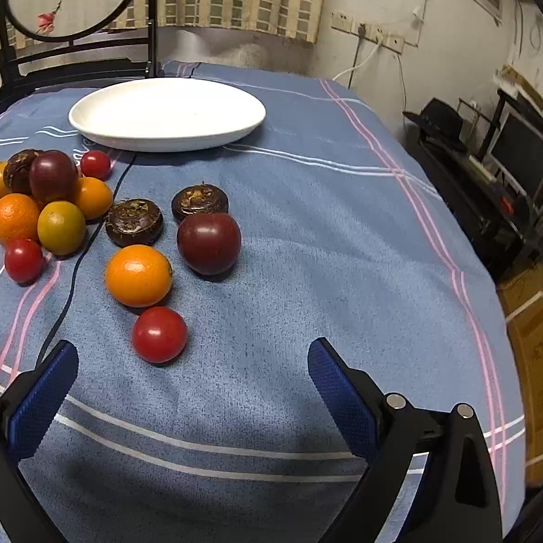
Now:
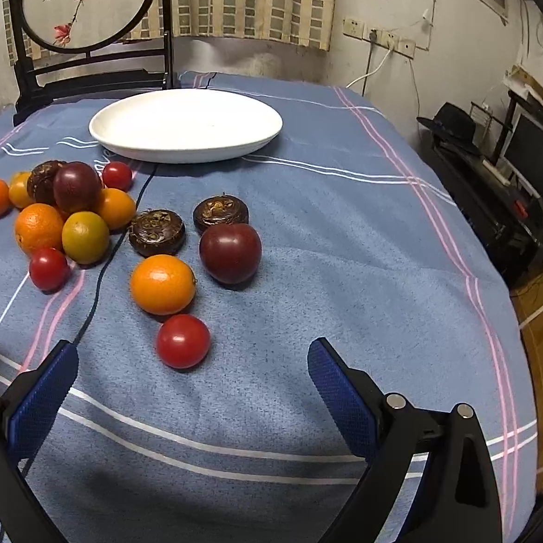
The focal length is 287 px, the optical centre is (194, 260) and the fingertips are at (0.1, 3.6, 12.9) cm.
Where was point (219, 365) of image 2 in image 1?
[198, 359]
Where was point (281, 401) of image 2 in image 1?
[262, 396]
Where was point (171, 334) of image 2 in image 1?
[147, 327]
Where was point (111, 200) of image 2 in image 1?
[88, 189]
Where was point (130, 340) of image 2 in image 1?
[105, 334]
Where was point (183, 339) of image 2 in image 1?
[159, 332]
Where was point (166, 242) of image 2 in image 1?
[143, 232]
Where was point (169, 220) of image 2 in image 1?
[146, 210]
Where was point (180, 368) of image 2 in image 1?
[157, 362]
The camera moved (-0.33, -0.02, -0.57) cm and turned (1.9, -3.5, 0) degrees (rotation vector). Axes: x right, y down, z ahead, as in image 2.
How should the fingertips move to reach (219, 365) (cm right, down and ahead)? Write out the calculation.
Same point in image 1: (198, 359)
Lens distortion: small
Corrected for the turn = (198, 359) rotated by (-1.9, 3.5, 0) degrees = (216, 370)
Shift in y = 370 − 365 = 5 px, too small to triangulate
Depth by eye ≈ 15.7 cm
Right of the camera ≈ 1.5 cm
Down from the camera ≈ 6.0 cm
From the fingertips = (right, down, depth) − fingertips = (1.5, 6.0, 15.7) − (0.1, 3.6, 12.9) = (1.4, 2.4, 2.8) cm
Between the fingers? no
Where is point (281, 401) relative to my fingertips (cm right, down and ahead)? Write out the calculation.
Same point in image 1: (262, 396)
Lens distortion: too large to triangulate
Depth by eye ≈ 13.9 cm
Right of the camera ≈ 4.8 cm
Down from the camera ≈ 7.7 cm
From the fingertips = (right, down, depth) − fingertips = (4.8, 7.7, 13.9) − (0.1, 3.6, 12.9) = (4.7, 4.1, 1.0) cm
Between the fingers? no
